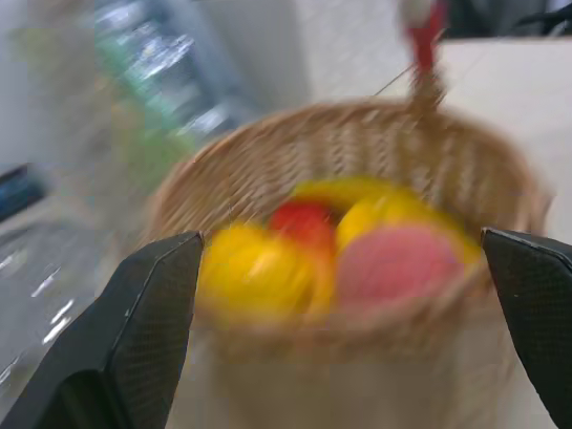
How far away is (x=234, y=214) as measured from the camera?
0.895ft

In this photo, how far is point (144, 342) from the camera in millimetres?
66

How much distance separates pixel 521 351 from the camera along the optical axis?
8.3 cm

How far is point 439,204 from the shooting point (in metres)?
0.278

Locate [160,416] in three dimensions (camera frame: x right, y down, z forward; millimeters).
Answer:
(-21, 35, 71)

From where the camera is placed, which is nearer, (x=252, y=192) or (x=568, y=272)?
(x=568, y=272)

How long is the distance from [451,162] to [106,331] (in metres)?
0.248

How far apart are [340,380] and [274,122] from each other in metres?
0.176

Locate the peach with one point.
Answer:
(396, 262)

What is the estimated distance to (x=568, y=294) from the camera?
0.070 m

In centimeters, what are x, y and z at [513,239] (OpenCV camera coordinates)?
(5.0, 0.6, 9.0)

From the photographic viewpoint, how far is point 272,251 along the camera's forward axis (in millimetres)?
210

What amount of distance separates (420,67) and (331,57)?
0.867 ft

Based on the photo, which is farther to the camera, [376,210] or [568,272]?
[376,210]

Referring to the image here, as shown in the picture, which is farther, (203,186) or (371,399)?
(203,186)

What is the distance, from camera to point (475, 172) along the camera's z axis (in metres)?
0.249

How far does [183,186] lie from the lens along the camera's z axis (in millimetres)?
243

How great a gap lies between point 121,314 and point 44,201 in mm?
535
